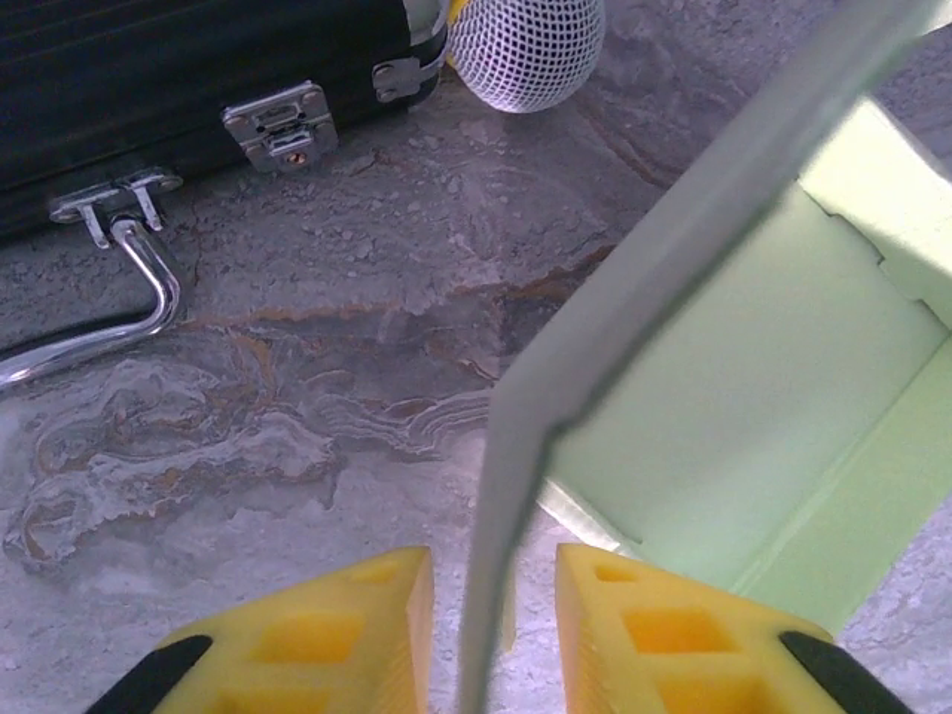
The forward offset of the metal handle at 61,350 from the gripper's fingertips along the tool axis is 9 cm.
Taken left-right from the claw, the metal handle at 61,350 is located 13 cm left.
